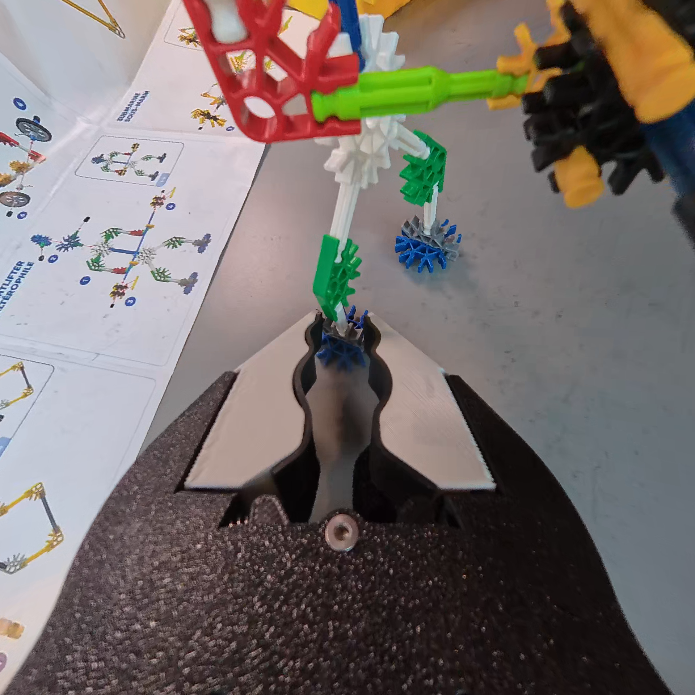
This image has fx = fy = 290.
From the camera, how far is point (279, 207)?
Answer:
8.0 in
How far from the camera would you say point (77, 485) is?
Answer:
5.7 in
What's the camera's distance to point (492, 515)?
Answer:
2.3 in
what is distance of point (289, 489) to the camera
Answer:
2.8 in
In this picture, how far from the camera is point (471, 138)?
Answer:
8.6 in
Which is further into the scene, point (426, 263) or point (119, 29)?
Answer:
point (119, 29)
